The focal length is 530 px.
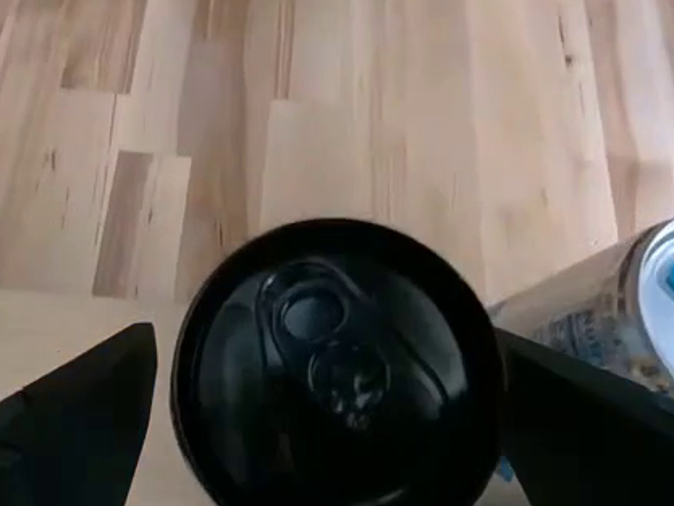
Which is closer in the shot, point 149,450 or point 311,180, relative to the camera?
point 149,450

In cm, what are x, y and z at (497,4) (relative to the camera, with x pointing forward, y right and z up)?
(38.9, 11.4, 17.9)

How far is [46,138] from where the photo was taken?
29.6 centimetres

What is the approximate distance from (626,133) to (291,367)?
357mm

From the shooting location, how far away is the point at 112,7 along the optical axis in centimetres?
33.3

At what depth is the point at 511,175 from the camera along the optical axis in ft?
1.131

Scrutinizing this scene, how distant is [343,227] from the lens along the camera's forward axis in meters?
0.097

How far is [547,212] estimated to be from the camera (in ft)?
1.117

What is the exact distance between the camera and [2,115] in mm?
295

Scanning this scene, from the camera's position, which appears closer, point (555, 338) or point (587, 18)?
point (555, 338)

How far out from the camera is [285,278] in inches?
3.76

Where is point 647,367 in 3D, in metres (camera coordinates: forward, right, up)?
(0.125, 0.069, -0.026)

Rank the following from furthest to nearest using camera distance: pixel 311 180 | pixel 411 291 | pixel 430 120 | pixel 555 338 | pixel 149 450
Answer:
pixel 430 120 > pixel 311 180 > pixel 149 450 > pixel 555 338 > pixel 411 291

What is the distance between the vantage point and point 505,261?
0.324 metres

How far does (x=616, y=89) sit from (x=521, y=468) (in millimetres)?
361

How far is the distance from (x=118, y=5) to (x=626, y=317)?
346 mm

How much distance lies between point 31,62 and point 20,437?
329 mm

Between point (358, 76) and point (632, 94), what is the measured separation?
19.2 cm

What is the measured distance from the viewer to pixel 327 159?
32.5cm

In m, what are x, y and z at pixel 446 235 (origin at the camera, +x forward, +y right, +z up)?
(0.322, 0.065, 0.011)

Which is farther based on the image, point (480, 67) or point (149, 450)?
point (480, 67)

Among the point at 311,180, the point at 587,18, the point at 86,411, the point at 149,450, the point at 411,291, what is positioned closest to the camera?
the point at 86,411

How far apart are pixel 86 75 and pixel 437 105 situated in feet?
0.742
